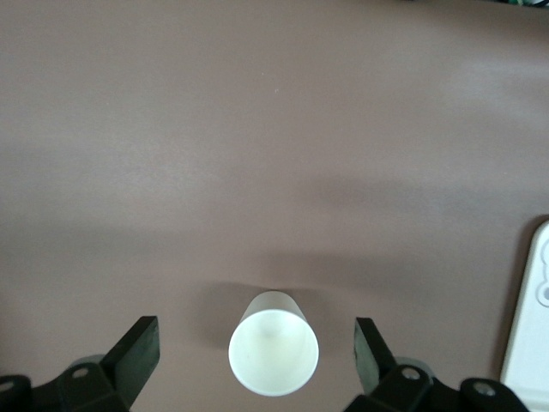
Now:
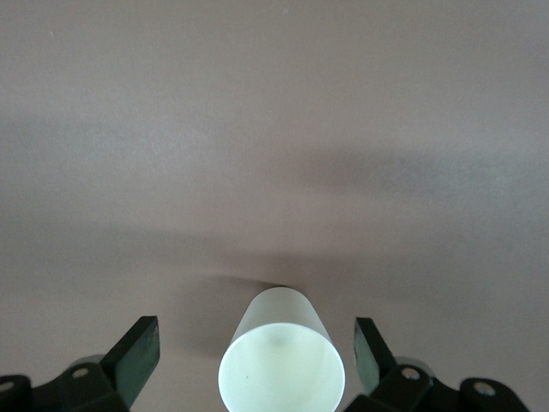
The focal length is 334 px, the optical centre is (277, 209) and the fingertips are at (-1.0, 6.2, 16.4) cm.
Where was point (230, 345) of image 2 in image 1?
[237, 327]
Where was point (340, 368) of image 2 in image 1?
[316, 349]
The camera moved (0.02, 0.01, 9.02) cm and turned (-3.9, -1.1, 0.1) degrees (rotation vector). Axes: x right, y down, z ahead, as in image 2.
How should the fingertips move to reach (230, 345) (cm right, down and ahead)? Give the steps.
Match in image 1: (237, 327)
Lens distortion: small
Corrected for the turn = (237, 327) rotated by (3.9, 1.1, -0.1) degrees = (244, 302)
Disparity in y = 302 - 345 = -43 px
Pixels from centre = 302 - 209 = 93 px
Depth = (focal length · move down - pixels from centre · move ahead) / disparity = (334 · 0.01 - 93 · 9.02) / (-43) = (3.34 - 838.86) / (-43) = -835.52 / (-43) = 19.4 cm
Right of the camera = (x - centre x) · depth / focal length = (230 - 277) · 19.4 / 334 = -2.7 cm
Down from the camera = (y - centre y) · depth / focal length = (345 - 209) · 19.4 / 334 = 7.9 cm
From the fingertips = (right, down, depth) - fingertips = (-2.7, 7.9, 19.4) - (-1.0, 6.2, 16.4) = (-1.7, 1.7, 3.0) cm
If I closed now, would that point be between the fingertips? no
